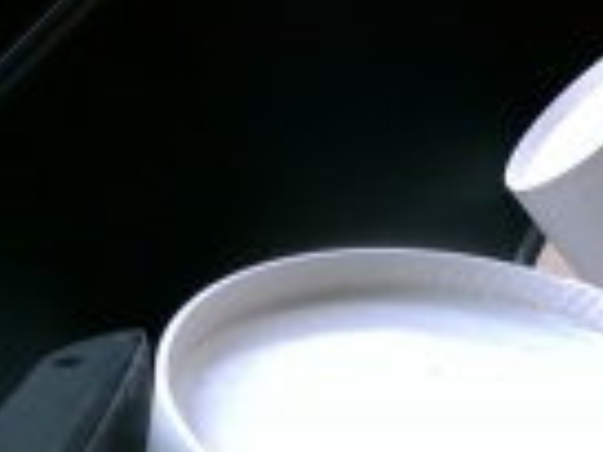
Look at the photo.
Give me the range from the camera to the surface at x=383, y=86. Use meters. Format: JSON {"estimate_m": 1.237}
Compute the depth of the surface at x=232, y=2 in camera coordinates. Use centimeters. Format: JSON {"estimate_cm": 119.5}
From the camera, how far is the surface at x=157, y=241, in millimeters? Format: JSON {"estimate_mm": 1144}
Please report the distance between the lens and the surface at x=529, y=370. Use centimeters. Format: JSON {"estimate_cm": 9.5}
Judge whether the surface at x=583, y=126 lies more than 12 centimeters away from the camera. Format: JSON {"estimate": true}
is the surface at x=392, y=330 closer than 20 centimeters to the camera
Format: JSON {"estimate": true}
